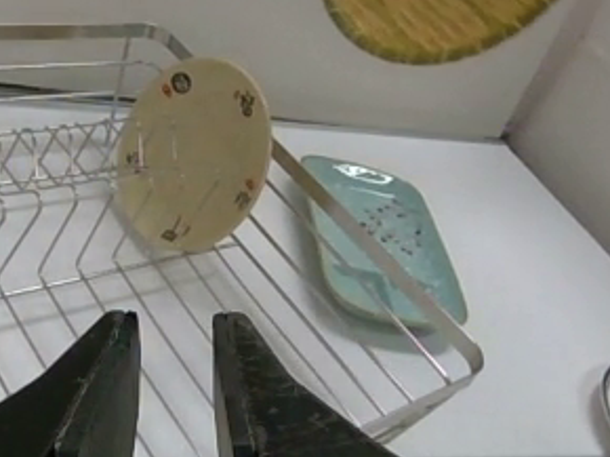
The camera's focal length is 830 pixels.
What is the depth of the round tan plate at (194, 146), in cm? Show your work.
Physical size ~ 14.7 cm
Opposite edges: (194, 60), (194, 251)
Size in the image = 251 - 60 = 191 px
Depth = focal length * physical size / size in the image = 830 * 14.7 / 191 = 63.9 cm
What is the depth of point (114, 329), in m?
0.13
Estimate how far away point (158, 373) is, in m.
0.56
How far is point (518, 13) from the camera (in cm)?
48.2
